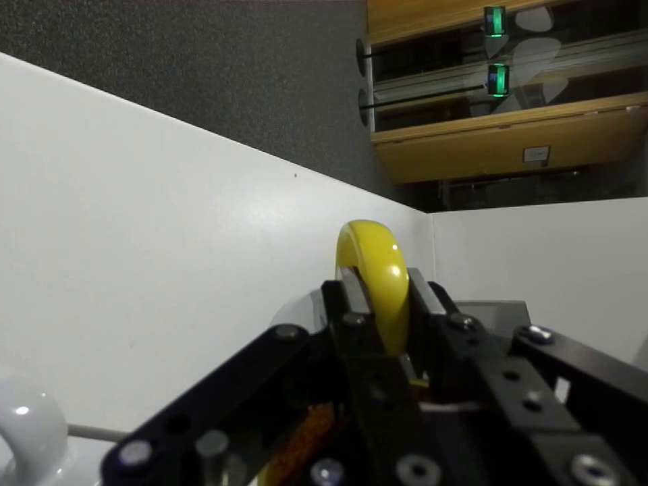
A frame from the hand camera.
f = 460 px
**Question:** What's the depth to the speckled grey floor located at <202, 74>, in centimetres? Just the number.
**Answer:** 188

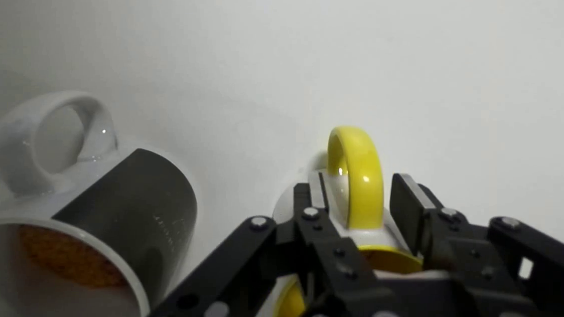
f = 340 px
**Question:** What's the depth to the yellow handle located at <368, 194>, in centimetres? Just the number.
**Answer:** 15

